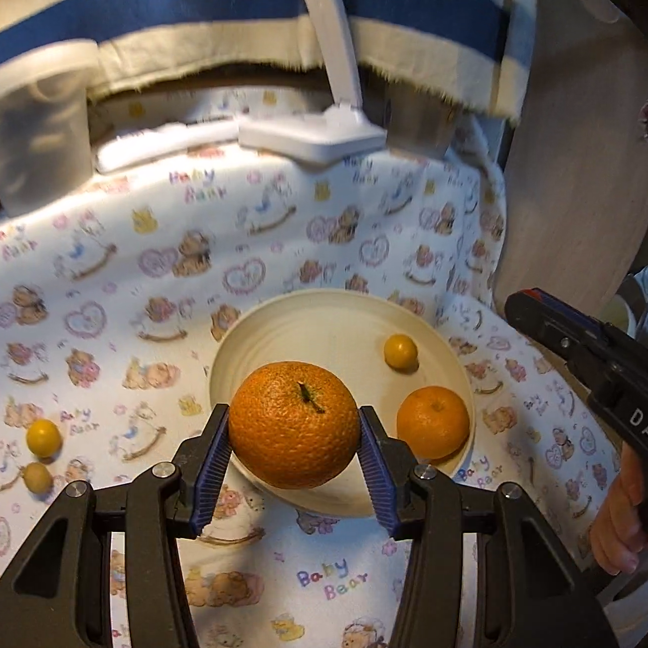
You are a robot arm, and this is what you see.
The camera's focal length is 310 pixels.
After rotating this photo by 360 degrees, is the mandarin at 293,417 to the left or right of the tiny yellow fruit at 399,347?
left
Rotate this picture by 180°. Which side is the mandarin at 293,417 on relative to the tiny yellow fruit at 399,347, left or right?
right
